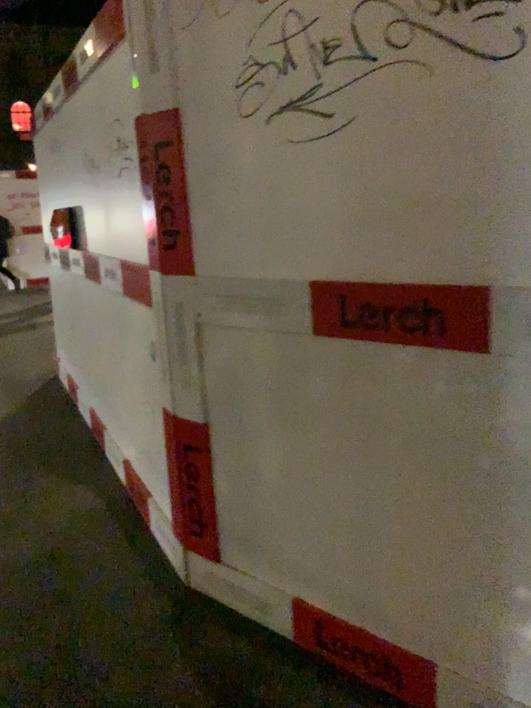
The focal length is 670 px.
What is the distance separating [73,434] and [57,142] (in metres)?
1.95

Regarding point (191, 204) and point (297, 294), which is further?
point (191, 204)

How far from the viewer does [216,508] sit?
7.52 feet

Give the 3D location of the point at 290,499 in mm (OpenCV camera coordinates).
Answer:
(77, 439, 2029)

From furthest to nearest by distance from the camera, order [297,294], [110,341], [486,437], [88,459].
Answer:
1. [88,459]
2. [110,341]
3. [297,294]
4. [486,437]

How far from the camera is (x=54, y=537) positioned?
286 centimetres

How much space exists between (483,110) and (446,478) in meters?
0.84

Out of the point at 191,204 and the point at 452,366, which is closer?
the point at 452,366

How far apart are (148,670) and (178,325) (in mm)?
1052

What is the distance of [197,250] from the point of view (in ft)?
6.89

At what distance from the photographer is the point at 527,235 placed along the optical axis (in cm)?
135

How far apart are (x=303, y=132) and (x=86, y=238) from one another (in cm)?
205

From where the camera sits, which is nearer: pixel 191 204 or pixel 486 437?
pixel 486 437

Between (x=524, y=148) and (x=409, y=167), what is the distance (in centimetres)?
27

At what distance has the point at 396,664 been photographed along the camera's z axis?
6.05ft

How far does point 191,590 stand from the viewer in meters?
2.42

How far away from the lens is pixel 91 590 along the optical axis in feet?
8.06

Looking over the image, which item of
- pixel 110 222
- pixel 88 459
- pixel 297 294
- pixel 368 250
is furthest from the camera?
pixel 88 459

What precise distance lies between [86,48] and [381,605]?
2502 millimetres

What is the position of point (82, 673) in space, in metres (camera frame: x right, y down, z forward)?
(-0.54, 0.95, 2.02)

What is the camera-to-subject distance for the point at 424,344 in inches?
61.8

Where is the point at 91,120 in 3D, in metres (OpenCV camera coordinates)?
(-0.81, -1.09, 3.08)

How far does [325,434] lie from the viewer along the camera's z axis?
1.88 meters
